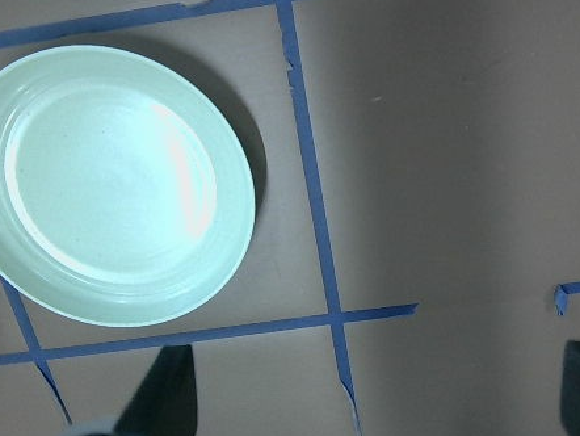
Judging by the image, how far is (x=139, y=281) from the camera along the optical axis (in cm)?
45.2

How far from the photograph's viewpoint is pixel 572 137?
15.62 inches

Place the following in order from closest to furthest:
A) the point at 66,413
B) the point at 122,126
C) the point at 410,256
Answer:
the point at 122,126 → the point at 410,256 → the point at 66,413

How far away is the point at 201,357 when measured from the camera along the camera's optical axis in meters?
0.49

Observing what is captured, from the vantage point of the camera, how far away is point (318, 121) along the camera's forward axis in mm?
405

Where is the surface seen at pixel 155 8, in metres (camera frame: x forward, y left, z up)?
(0.384, 0.083, 0.130)

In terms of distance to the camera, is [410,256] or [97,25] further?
[410,256]

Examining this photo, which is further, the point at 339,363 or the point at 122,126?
the point at 339,363

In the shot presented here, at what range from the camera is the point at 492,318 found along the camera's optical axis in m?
0.46

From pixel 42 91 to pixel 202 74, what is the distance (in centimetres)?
10.1

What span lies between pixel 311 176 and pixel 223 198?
6.2 cm

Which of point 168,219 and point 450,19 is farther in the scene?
point 168,219

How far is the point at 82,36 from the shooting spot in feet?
1.29

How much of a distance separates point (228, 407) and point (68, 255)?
0.18 m

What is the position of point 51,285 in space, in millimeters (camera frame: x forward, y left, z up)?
(450, 169, -48)

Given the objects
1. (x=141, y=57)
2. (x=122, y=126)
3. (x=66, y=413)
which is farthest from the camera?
(x=66, y=413)

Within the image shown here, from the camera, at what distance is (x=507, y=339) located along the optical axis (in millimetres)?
464

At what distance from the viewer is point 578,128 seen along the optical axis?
39.4 centimetres

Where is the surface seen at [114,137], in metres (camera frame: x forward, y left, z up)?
(0.414, 0.115, 0.053)

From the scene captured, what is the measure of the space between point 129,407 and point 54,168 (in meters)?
0.34

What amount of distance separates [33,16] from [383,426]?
39.7cm

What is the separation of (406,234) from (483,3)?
16.2 cm

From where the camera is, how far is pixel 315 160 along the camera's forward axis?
0.42 meters
